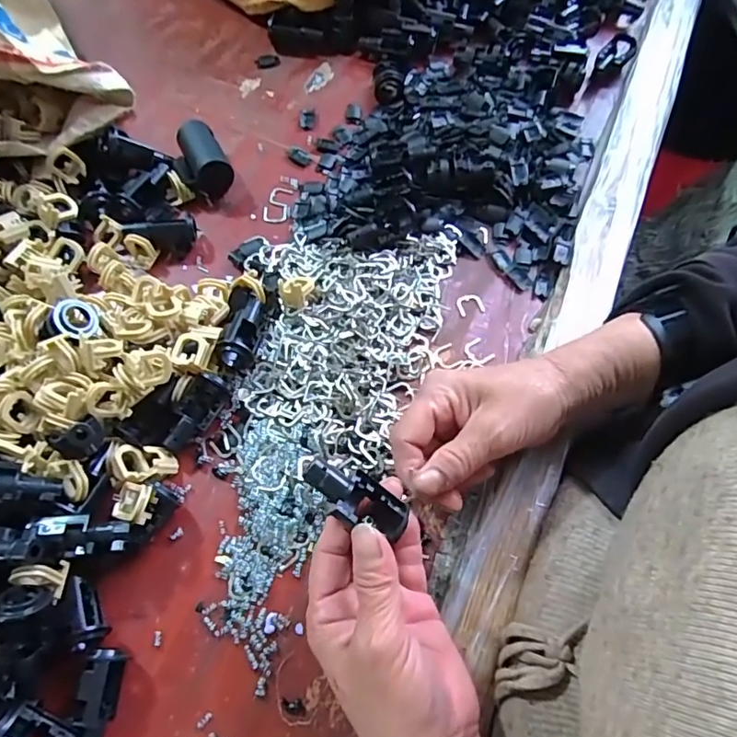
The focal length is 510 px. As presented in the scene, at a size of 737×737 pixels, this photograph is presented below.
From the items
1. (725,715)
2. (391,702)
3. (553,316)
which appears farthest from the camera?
(553,316)

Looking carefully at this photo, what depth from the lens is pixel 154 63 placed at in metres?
0.51

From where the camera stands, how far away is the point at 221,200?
434 millimetres

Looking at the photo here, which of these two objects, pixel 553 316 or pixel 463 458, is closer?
pixel 463 458

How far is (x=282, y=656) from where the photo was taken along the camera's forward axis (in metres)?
0.28

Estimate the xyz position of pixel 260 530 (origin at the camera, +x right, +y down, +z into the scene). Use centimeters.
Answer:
(-6.5, 9.8, 30.5)

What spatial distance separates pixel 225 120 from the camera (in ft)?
1.57

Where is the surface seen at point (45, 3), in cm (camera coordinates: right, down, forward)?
(-29.4, -33.1, 46.9)

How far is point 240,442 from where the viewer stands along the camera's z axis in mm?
331

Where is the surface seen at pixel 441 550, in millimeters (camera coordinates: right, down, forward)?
(44, 111, 311)

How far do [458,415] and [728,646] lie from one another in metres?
0.16

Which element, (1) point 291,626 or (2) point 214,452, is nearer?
(1) point 291,626

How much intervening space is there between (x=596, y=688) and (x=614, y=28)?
25.83 inches

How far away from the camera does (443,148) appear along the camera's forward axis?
17.40 inches

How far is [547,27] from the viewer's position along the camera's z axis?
54.5 cm

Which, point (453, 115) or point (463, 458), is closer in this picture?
point (463, 458)

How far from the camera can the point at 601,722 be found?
0.535ft

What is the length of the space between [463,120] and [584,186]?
12.1 cm

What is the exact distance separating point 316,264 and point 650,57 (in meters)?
0.42

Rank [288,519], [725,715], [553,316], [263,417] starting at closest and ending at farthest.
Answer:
1. [725,715]
2. [288,519]
3. [263,417]
4. [553,316]

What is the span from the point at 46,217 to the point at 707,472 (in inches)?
16.93

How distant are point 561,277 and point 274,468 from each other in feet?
0.86

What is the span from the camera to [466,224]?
428 mm
